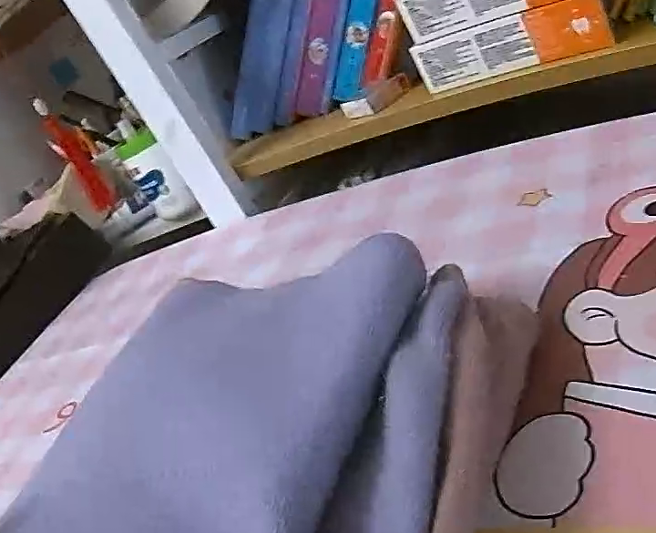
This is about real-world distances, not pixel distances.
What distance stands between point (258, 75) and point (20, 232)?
35.2cm

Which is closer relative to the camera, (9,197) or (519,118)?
(519,118)

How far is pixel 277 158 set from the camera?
0.583 metres

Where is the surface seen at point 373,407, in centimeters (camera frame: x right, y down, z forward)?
(1.2, 3.7, 17.6)

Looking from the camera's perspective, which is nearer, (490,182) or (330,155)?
(490,182)

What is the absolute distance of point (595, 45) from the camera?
16.96 inches

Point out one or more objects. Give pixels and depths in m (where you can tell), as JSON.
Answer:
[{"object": "bookshelf", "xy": [561, 74], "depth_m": 0.442}, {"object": "cloth", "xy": [212, 418]}]

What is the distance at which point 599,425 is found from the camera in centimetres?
21.0

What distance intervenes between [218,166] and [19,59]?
54.9 centimetres

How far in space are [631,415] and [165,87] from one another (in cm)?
46.2

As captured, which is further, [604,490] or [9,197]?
[9,197]

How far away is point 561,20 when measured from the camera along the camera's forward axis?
43.1 centimetres

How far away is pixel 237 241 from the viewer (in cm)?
55.2

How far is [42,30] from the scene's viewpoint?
904 mm

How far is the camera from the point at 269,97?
0.620 metres

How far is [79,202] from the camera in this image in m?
0.781

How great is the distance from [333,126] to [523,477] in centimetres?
40.0

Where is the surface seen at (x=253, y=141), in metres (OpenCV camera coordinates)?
(-0.069, -0.121, 0.644)
